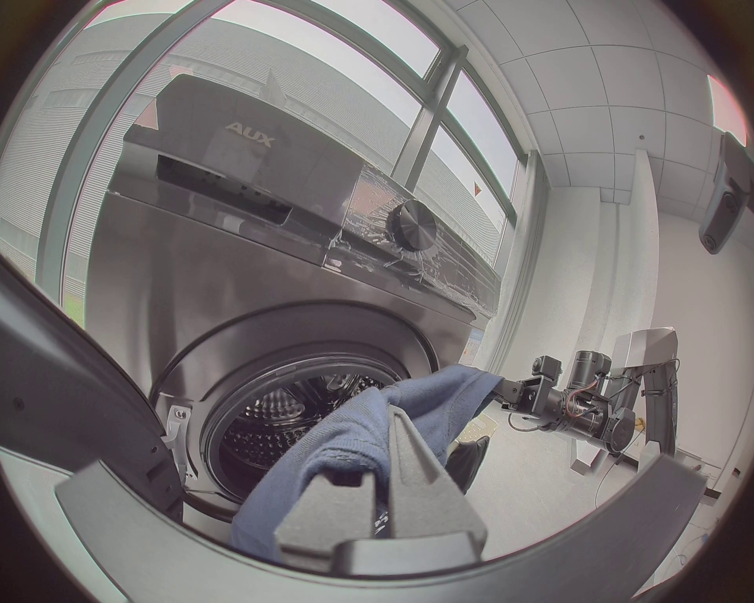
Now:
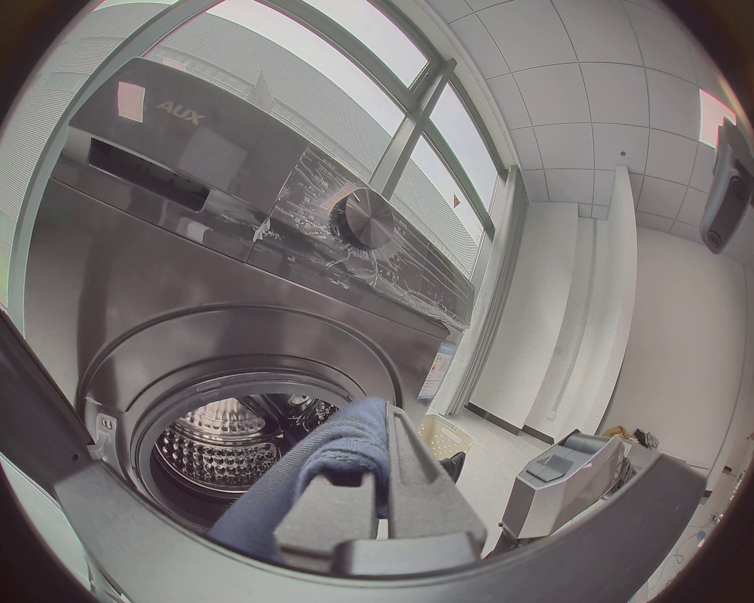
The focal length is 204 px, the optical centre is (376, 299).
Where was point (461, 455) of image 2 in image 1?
[484, 439]
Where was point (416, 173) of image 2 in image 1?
[437, 163]
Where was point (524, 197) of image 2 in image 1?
[545, 182]
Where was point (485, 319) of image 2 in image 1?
[509, 307]
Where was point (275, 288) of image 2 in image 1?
[345, 286]
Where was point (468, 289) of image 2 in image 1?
[495, 280]
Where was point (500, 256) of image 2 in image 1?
[523, 243]
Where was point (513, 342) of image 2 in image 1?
[537, 330]
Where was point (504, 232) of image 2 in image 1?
[526, 219]
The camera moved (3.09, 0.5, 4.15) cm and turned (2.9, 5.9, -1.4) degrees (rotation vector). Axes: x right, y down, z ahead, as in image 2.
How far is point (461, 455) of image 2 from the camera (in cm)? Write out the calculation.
Same point in image 1: (484, 439)
Lens distortion: too large to triangulate
Depth by eye ≈ 62.3 cm
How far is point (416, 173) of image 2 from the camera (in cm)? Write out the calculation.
Same point in image 1: (437, 163)
Lens distortion: too large to triangulate
Depth by eye ≈ 119.2 cm
